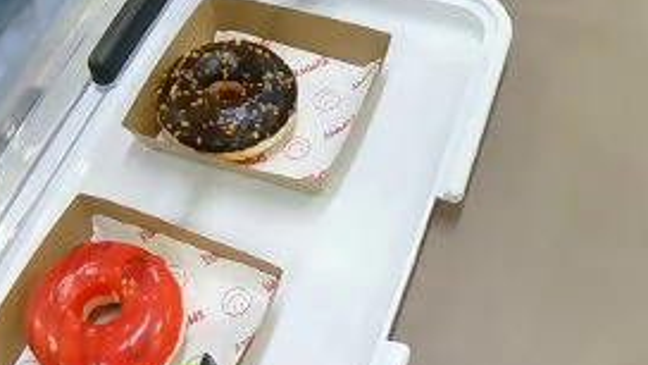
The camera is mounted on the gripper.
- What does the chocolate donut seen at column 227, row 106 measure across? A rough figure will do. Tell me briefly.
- Something like 9 centimeters.
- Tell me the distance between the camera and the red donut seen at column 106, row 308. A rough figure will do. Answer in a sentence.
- The red donut seen at column 106, row 308 sits about 46 centimeters away.
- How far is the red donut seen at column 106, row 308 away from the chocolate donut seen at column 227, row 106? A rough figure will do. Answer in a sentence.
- My estimate is 15 centimeters.
